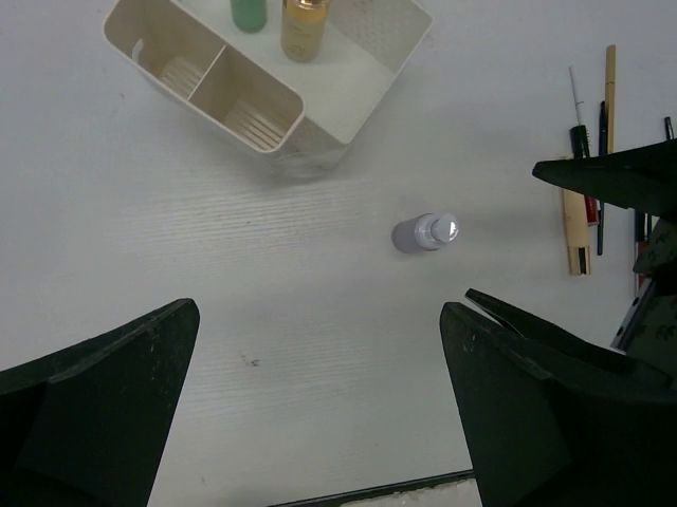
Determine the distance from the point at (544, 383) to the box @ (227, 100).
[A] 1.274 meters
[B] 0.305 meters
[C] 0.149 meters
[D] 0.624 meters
B
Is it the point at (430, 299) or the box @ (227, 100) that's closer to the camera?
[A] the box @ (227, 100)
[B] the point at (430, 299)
A
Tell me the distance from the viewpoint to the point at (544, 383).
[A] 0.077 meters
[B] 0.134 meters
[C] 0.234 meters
A
